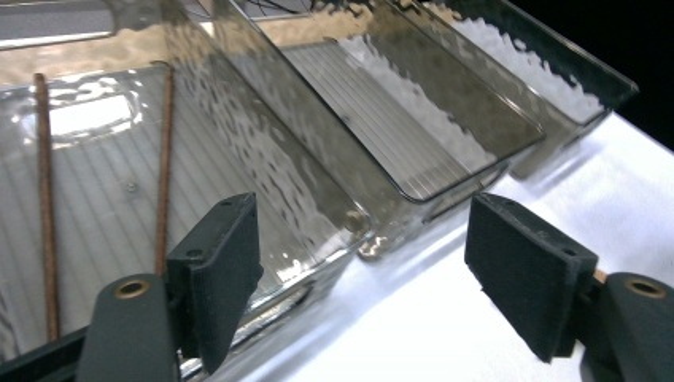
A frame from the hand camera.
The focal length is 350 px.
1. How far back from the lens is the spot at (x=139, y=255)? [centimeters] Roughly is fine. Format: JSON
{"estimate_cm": 20}
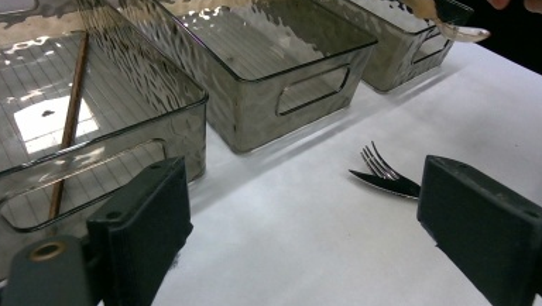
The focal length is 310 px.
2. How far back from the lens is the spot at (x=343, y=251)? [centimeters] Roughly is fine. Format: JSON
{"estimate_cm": 21}
